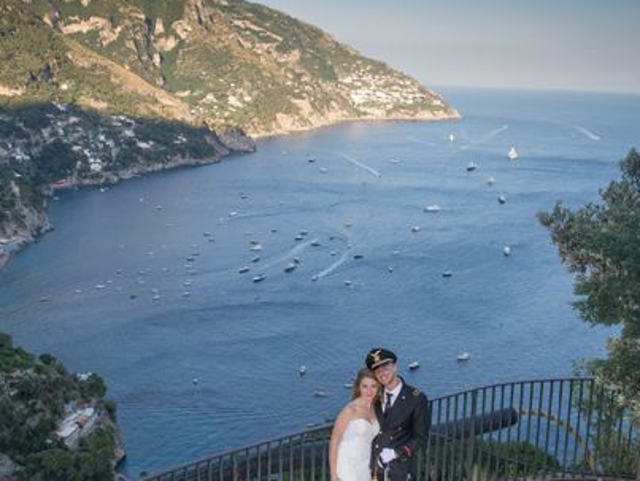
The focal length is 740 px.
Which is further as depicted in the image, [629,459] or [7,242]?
[7,242]

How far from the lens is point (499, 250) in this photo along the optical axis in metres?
67.8

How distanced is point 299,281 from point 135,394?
2059 cm

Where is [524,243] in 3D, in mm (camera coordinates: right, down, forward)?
(19355, 340, 69603)

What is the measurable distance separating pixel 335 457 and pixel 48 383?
37.1 metres

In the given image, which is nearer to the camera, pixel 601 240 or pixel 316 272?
pixel 601 240

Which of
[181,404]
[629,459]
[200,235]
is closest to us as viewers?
[629,459]

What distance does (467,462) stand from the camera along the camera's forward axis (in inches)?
249

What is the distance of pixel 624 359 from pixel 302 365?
41565 millimetres

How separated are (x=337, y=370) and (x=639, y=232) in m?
41.5

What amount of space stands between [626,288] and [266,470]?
2.81m

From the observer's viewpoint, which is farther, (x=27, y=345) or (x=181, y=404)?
(x=27, y=345)

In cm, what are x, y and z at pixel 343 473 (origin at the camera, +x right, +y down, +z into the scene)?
(16, 159, 495)

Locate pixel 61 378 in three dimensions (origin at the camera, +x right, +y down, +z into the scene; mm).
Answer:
(-13818, 7389, 38950)

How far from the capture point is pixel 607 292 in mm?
3847

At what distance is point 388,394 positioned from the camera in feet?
15.9

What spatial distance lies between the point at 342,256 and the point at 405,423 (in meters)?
62.2

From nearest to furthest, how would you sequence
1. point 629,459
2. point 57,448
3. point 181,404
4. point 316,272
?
1. point 629,459
2. point 57,448
3. point 181,404
4. point 316,272

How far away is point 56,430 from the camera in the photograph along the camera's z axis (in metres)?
35.6

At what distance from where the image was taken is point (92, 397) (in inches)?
1544

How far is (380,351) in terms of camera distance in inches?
183

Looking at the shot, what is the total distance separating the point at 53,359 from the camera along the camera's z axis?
43.0 metres

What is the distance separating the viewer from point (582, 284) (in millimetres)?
4127
